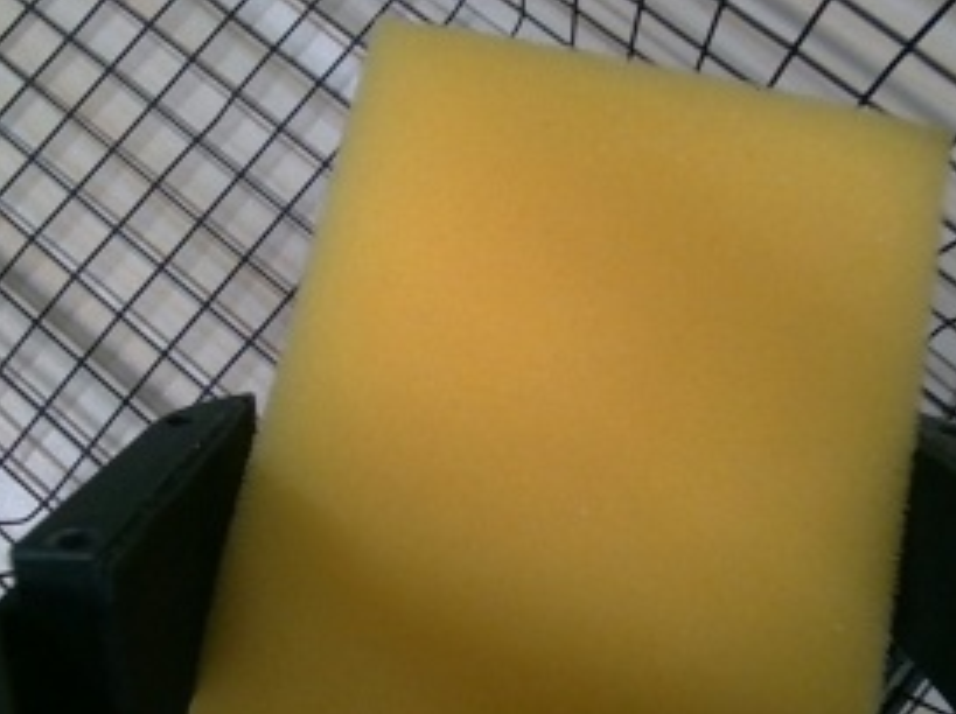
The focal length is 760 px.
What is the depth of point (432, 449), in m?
0.079
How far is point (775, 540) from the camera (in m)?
0.077
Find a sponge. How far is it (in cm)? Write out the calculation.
Pixel: (593, 453)
Endpoints: (270, 408), (902, 519)
Size in the image = √((902 - 270)² + (519 - 408)²) = 642 px
Actual size ≈ 6.7 cm
Distance from the camera = focal length · actual size / size in the image = 760 · 6.7 / 642 = 7.9 cm
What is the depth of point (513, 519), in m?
0.078
